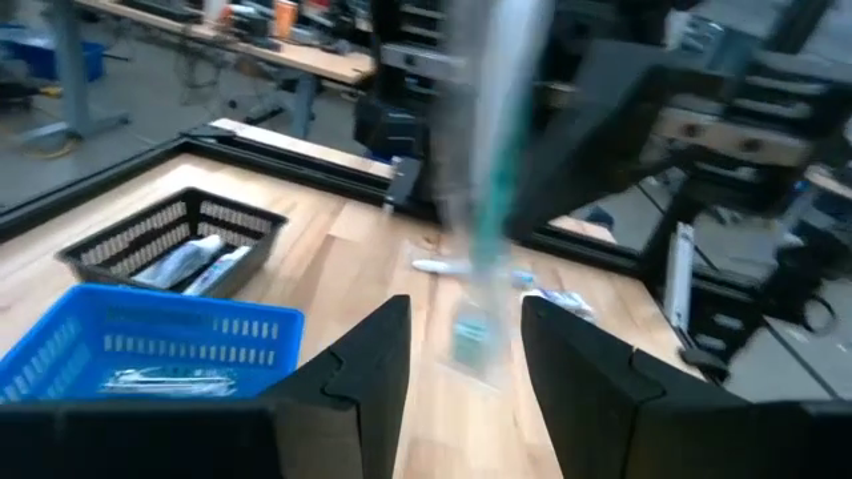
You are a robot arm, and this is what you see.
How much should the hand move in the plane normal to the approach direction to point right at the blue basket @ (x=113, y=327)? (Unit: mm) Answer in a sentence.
The alignment correction needed for the blue basket @ (x=113, y=327) in the end effector's frame is 234 mm left and 104 mm down.
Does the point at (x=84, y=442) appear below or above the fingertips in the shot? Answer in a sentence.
The point at (x=84, y=442) appears below the fingertips in the shot.
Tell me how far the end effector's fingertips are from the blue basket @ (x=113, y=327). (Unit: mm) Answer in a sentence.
From the fingertips, the distance to the blue basket @ (x=113, y=327) comes to 305 mm.
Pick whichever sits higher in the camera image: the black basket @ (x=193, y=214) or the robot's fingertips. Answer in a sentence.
The black basket @ (x=193, y=214) is higher in the camera image.
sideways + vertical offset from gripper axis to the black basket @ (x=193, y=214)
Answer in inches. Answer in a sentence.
Aligning the claw with the black basket @ (x=193, y=214) in the tool frame takes 10.1 in left and 2.7 in down.
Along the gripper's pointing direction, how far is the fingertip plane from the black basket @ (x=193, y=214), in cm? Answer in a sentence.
For the fingertips to be even with the black basket @ (x=193, y=214), the arm must advance 32.9 cm.
